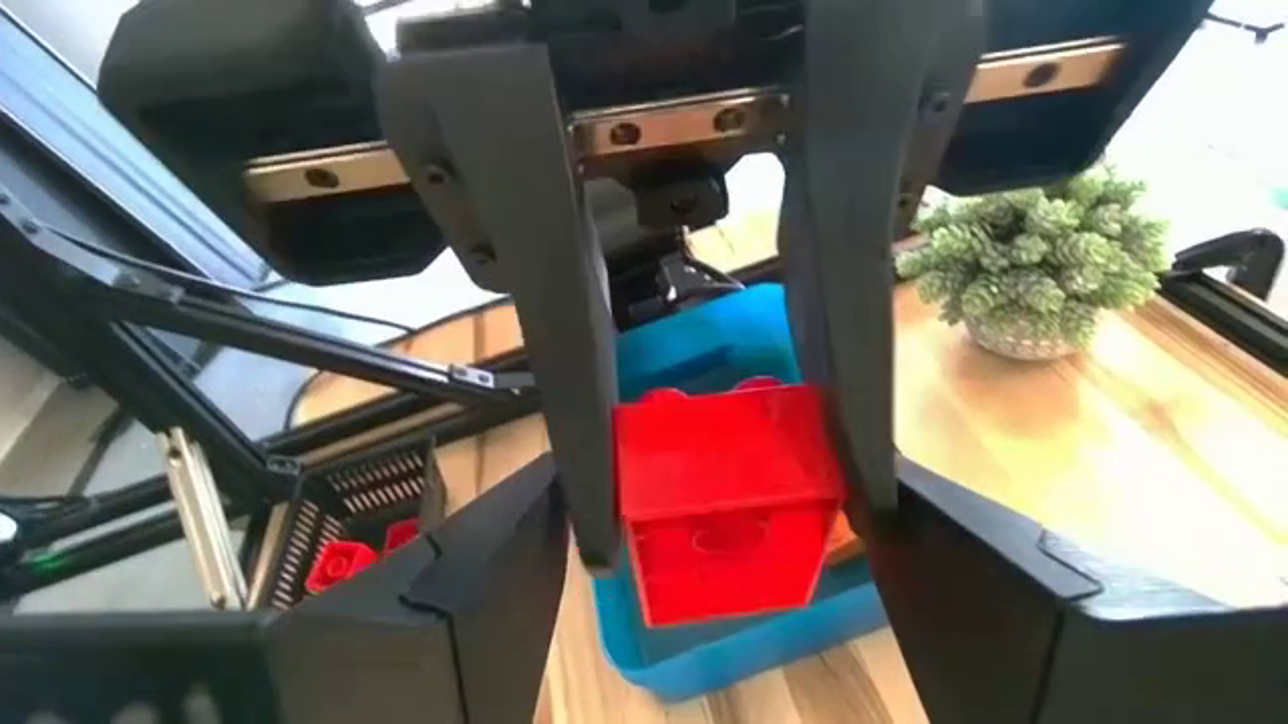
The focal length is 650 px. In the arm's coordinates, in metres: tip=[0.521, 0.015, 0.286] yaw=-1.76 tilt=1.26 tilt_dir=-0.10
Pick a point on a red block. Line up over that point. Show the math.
Red block: at (727, 493)
Where the gripper would land: below the picture
Offset right in the picture ≈ 0.002 m
Offset up in the picture ≈ -0.009 m (measured parallel to the ground, though from here the point appears above the landing spot)
Picture right, in the arm's axes = (cos(yaw), sin(yaw)) = (cos(-1.76), sin(-1.76)) = (-0.188, -0.982)
Picture up, in the arm's axes = (-sin(yaw), cos(yaw)) = (0.982, -0.188)
Move = offset right · picture right + offset up · picture up = 0.002 · (-0.188, -0.982) + (-0.009) · (0.982, -0.188) = (-0.009, 0.000) m
New position = tip + move = (0.521, 0.015) + (-0.009, 0.000) = (0.512, 0.015) m
Length of the move = √((-0.009)² + 0.000²) = 0.009 m
Lined up before the move (within 0.02 m)? 0.009 < 0.02, so yes
